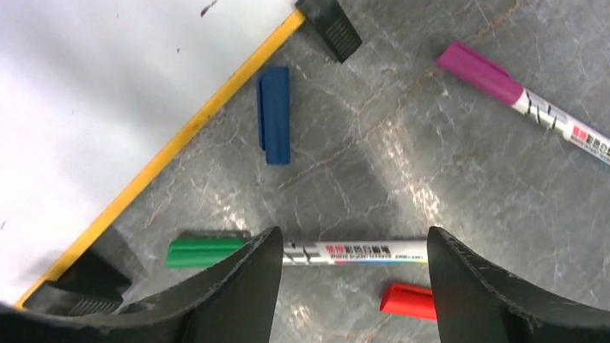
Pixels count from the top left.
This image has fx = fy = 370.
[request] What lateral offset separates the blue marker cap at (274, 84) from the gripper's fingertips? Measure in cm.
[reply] 3 centimetres to the left.
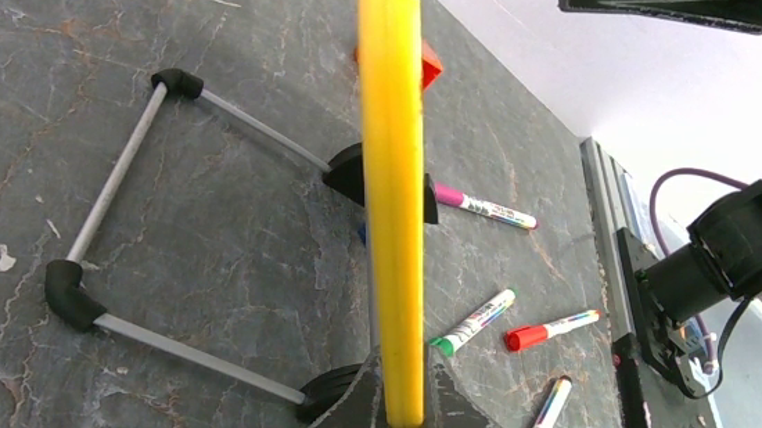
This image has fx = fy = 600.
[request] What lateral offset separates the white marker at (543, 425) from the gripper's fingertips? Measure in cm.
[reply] 7 centimetres to the right.
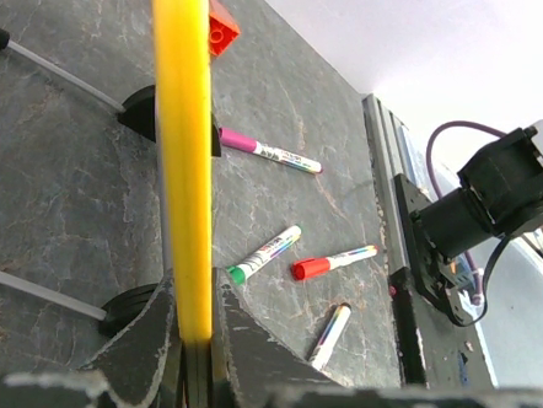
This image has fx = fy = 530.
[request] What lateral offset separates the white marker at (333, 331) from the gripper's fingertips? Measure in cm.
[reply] 9 centimetres to the right.
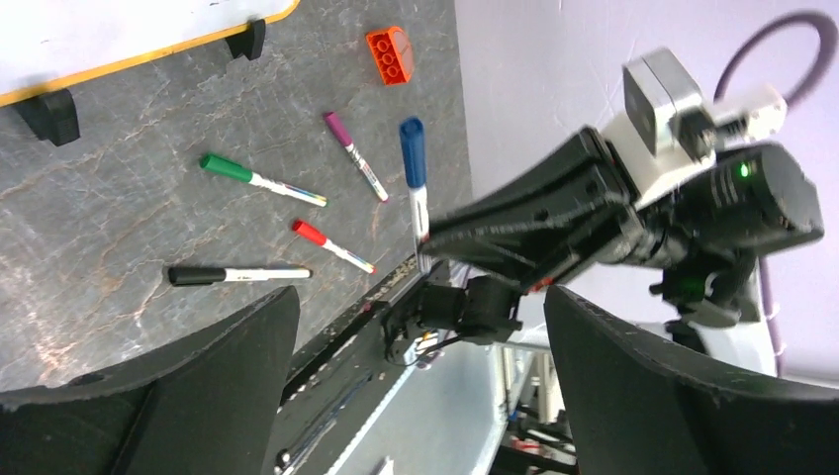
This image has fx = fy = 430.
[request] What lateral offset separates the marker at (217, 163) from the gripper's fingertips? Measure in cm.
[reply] 15 centimetres to the left.
